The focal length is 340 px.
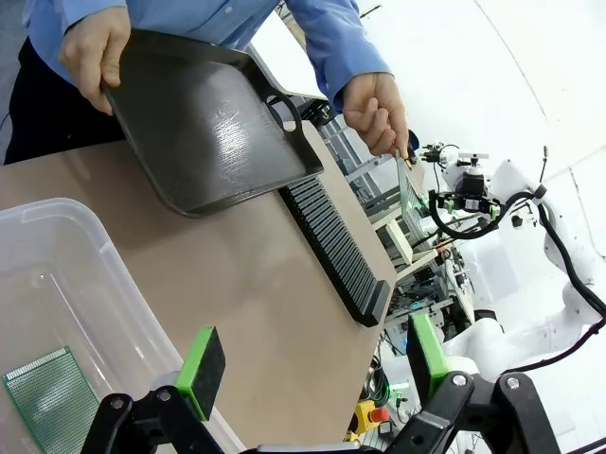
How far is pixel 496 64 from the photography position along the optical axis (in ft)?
10.718

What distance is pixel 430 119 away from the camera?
3.781 metres

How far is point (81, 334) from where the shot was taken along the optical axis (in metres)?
0.276

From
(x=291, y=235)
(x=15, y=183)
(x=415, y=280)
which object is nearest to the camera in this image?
(x=15, y=183)

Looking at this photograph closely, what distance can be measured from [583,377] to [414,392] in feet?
8.047

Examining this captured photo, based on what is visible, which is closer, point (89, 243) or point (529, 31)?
point (89, 243)

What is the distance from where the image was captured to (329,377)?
0.575m

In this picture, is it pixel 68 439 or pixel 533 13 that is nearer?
pixel 68 439

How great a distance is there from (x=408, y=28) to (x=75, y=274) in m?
4.296

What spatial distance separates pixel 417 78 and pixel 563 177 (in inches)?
88.46

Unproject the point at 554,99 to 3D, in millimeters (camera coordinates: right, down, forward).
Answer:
(3041, -1603, 3138)

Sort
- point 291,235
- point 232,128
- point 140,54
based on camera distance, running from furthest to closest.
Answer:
point 291,235 → point 232,128 → point 140,54

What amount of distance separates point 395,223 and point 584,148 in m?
3.254

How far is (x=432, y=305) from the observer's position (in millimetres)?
2810

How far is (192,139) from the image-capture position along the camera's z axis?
430 millimetres

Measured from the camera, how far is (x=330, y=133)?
13.276 ft

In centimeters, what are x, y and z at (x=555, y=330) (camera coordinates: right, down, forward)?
(69.3, 27.0, 73.5)

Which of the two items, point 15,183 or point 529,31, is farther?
point 529,31

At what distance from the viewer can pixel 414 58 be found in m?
3.581

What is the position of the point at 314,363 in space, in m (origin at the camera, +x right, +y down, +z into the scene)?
(0.020, 0.227, 0.564)

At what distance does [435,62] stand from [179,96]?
3.968 m

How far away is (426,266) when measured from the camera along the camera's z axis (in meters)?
2.938

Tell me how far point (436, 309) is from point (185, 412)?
298.0cm
